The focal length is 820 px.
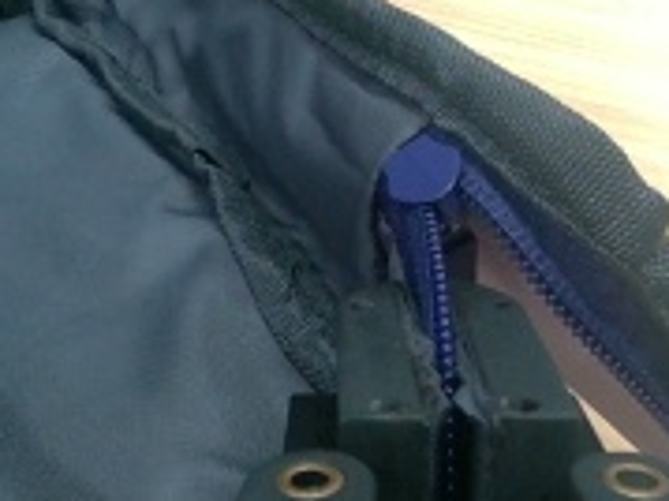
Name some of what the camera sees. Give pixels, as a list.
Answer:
- zipper tape (424, 252)

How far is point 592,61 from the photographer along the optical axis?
35.8 centimetres

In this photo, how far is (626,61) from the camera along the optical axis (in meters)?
0.357

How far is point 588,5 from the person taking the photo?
39.2 cm

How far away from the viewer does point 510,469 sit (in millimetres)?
73

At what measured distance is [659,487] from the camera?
0.067 m

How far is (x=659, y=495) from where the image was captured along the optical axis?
0.215 feet

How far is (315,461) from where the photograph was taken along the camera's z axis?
0.071m
